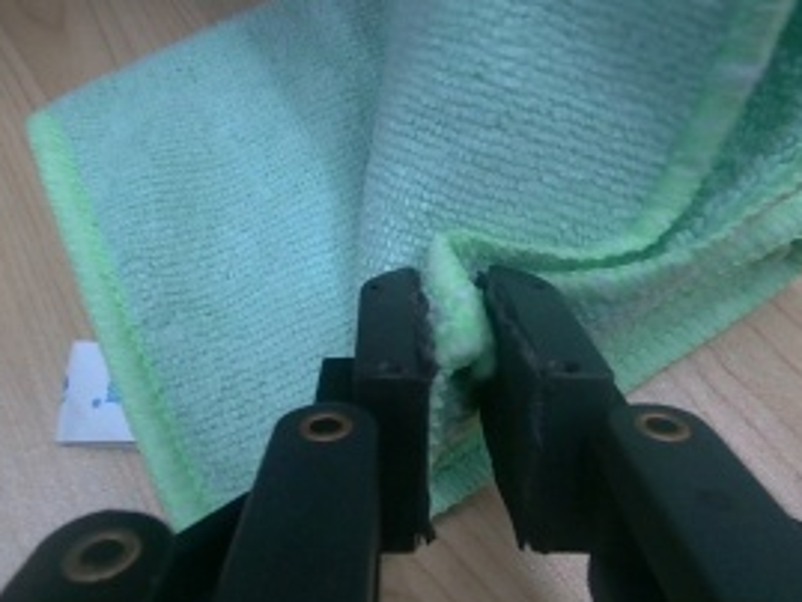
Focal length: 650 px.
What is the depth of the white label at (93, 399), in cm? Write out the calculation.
Physical size ≈ 2.1 cm
Edge pixels: (93, 344), (93, 445)
Apparent size = 445 - 344 = 101 px
Distance from the camera = focal length * physical size / apparent size = 650 * 2.1 / 101 = 13.5 cm
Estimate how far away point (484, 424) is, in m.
0.094
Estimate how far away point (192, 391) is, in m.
0.125
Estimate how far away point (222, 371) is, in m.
0.115
